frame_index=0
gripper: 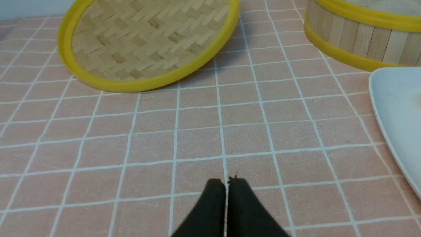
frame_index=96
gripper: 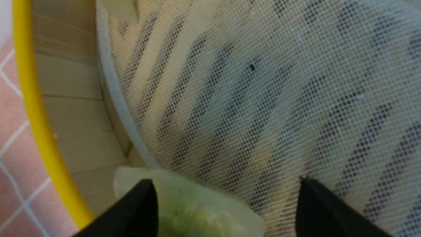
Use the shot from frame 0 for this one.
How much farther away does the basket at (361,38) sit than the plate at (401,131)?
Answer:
about 68 mm
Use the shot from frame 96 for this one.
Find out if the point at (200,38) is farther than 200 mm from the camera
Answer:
no
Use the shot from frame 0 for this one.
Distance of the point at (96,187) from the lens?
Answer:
about 295 mm
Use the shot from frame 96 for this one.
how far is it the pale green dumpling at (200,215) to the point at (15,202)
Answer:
about 155 mm
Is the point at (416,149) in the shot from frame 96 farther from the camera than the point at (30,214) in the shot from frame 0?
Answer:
no
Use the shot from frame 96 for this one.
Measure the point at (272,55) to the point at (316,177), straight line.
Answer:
about 53 mm
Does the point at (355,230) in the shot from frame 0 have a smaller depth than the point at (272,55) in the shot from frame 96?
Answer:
no
